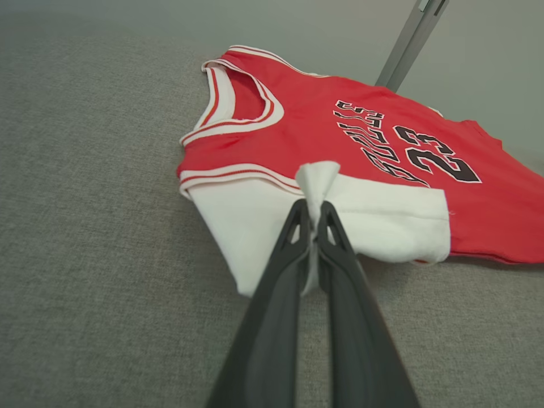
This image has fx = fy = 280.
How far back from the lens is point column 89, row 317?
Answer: 5.0 in
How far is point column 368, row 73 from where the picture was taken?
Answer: 25.1 in
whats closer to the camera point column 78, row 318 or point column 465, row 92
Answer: point column 78, row 318
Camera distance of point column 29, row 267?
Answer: 5.2 in
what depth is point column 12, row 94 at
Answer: 7.8 in
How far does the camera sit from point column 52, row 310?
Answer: 4.9 in
